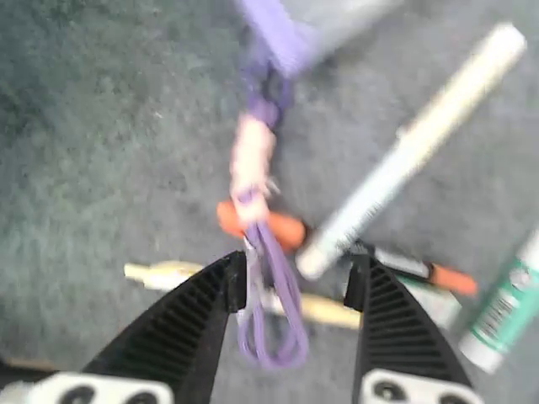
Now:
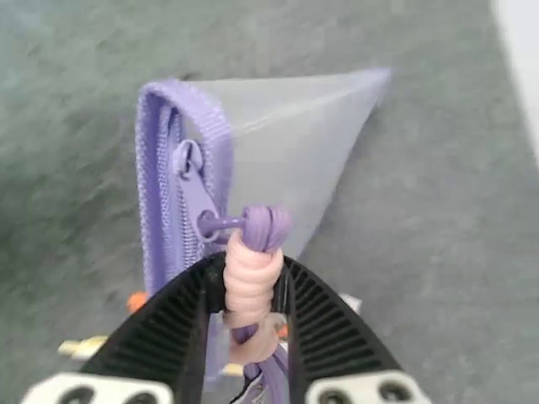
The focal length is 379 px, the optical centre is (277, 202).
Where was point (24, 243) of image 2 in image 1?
[62, 121]
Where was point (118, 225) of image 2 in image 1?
[195, 99]
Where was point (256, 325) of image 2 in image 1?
moved
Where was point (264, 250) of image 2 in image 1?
moved
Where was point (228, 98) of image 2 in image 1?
out of view
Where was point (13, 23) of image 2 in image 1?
out of view
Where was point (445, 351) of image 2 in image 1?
out of view
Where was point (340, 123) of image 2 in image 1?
out of view
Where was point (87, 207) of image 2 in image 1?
[146, 65]
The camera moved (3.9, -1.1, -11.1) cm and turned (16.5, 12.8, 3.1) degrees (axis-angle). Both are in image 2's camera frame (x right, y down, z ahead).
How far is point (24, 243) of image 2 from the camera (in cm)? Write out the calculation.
Same point in image 1: (62, 121)
Lens distortion: small
Corrected for the turn = (62, 121) rotated by (-16.5, -12.8, -3.1) degrees = (-65, 244)
Parallax in x = -65 - 24 = -89 px
Pixels from centre = -65 - 277 = -342 px
Depth = (focal length * move right - pixels from centre * move ahead) / parallax = (379 * 3.9 - (-342) * (-11.1)) / (-89) = (1478.1 - 3796.2) / (-89) = -2318.1 / (-89) = 26.0 cm
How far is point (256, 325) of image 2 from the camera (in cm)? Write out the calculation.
Same point in image 1: it moved, so can't triangulate
Depth by eye ~ 11.7 cm
